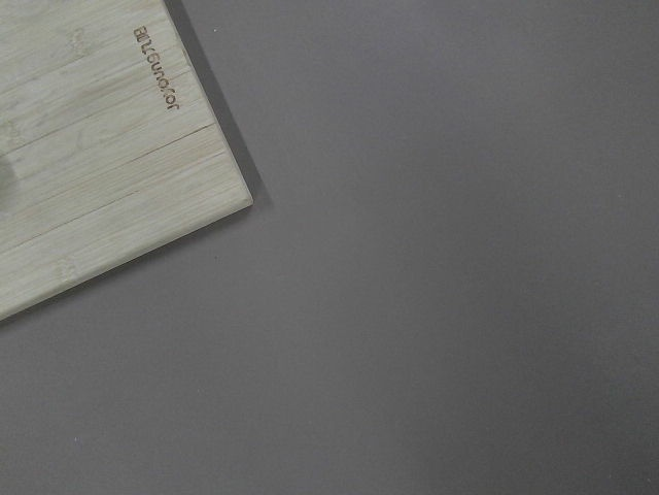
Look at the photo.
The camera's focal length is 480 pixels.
The spot at pixel column 99, row 193 — depth? -> 0.356 m
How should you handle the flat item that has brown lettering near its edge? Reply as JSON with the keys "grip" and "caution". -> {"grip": "pinch it firmly by an exposed edge, with one finger above and one below", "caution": "keep it level while lifting, since part of it is out of view and something may be resting on it"}
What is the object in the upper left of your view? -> A wooden cutting board
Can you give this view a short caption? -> The corner of a light wooden board with lettering burned into it rests on a plain grey surface.
The spot at pixel column 362, row 459 — depth? -> 0.355 m
Find the depth of the short brand word at column 157, row 68. -> 0.362 m
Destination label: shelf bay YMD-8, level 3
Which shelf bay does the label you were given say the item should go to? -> The label says it should go to shelf bay YMD-8.
What depth does the camera see the wooden cutting board at column 93, row 175 at? -> 0.357 m
